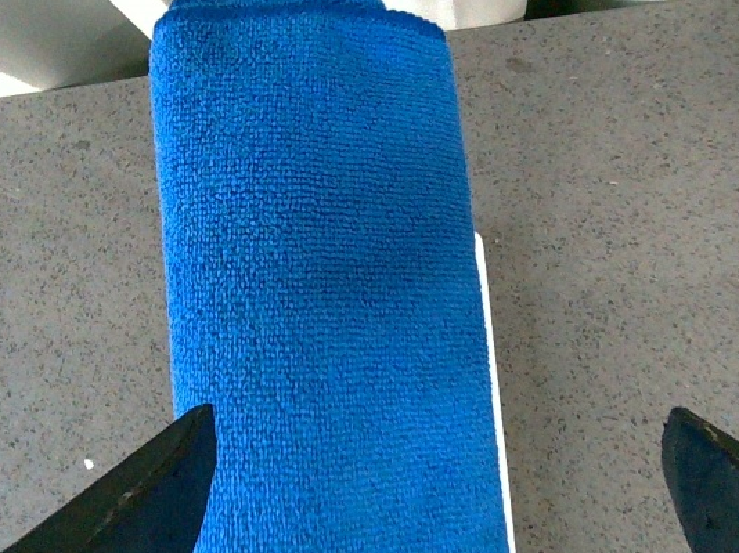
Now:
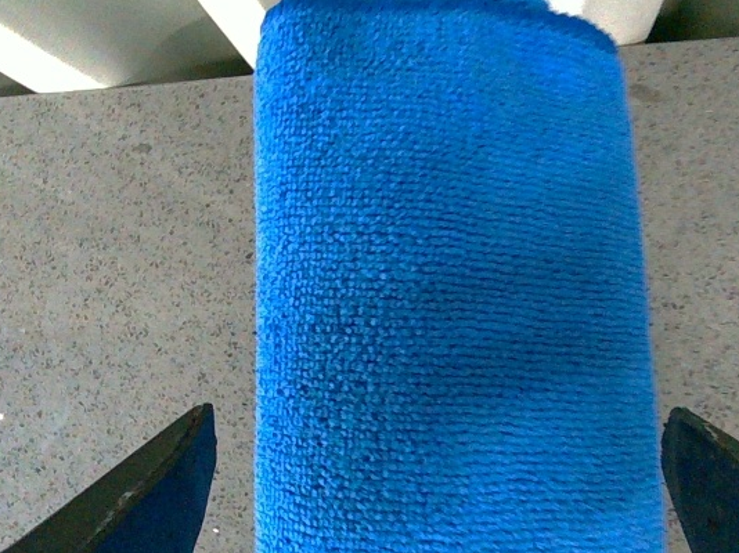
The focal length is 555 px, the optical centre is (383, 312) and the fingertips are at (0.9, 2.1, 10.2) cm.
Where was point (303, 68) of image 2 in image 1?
[184, 67]
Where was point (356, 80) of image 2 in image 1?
[225, 75]
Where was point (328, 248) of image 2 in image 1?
[211, 205]
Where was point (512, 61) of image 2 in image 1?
[351, 51]
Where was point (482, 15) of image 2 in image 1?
[323, 16]
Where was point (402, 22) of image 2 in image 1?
[260, 26]
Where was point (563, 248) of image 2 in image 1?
[396, 193]
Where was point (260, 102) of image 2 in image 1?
[154, 97]
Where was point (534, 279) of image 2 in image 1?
[373, 219]
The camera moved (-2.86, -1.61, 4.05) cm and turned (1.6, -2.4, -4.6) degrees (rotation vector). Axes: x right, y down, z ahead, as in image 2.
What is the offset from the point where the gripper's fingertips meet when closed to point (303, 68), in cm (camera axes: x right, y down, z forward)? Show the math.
In image 1: (184, 67)
Lens distortion: small
With the camera's turn undone = (184, 67) rotated by (-1.6, 2.4, 4.6) degrees = (231, 75)
Parallax in x = 231 - 303 = -72 px
Pixels from centre = 231 - 383 = -152 px
Depth = (focal length · move right - pixels from centre · move ahead) / parallax = (555 · (-2.86) - (-152) · 4.05) / (-72) = (-1587.3 - (-615.6)) / (-72) = -971.7 / (-72) = 13.5 cm
Right of the camera = (x - centre x) · depth / focal length = (303 - 383) · 13.5 / 555 = -1.9 cm
Down from the camera = (y - centre y) · depth / focal length = (68 - 312) · 13.5 / 555 = -5.9 cm
From the fingertips = (right, down, depth) - fingertips = (-1.9, -5.9, 13.5) - (0.9, 2.1, 10.2) = (-2.8, -8.0, 3.3) cm
Between the fingers? no
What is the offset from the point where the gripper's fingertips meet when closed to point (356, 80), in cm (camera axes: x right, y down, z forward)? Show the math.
In image 1: (225, 75)
Lens distortion: small
With the camera's turn undone = (225, 75) rotated by (-1.6, 2.4, 4.6) degrees = (270, 85)
Parallax in x = 270 - 356 = -86 px
Pixels from centre = 270 - 383 = -113 px
Depth = (focal length · move right - pixels from centre · move ahead) / parallax = (555 · (-2.86) - (-113) · 4.05) / (-86) = (-1587.3 - (-457.65)) / (-86) = -1129.65 / (-86) = 13.1 cm
Right of the camera = (x - centre x) · depth / focal length = (356 - 383) · 13.1 / 555 = -0.6 cm
Down from the camera = (y - centre y) · depth / focal length = (80 - 312) · 13.1 / 555 = -5.5 cm
From the fingertips = (right, down, depth) - fingertips = (-0.6, -5.5, 13.1) - (0.9, 2.1, 10.2) = (-1.5, -7.6, 2.9) cm
Between the fingers? no
